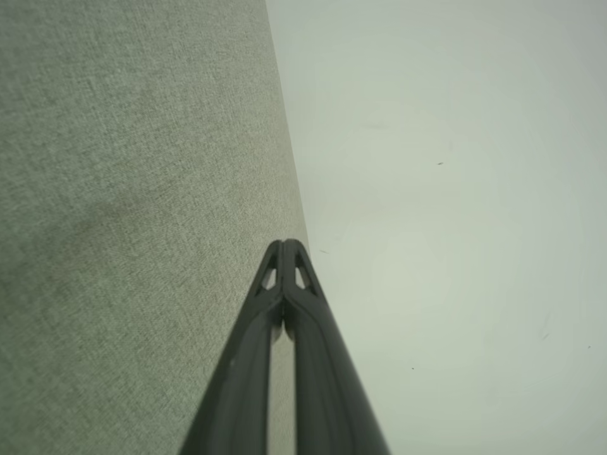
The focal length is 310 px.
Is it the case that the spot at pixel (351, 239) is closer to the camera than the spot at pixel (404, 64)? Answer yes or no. No
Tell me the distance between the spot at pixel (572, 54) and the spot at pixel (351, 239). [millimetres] Approximately 462 mm
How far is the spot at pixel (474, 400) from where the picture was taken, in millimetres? Approximately 808 mm
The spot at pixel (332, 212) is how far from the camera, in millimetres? Approximately 648 mm
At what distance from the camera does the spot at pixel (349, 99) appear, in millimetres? Approximately 553 mm
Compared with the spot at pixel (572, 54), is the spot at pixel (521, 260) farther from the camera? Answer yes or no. Yes
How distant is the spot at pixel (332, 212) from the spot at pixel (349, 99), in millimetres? Approximately 215 mm
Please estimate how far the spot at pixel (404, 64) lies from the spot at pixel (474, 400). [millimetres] Approximately 824 mm
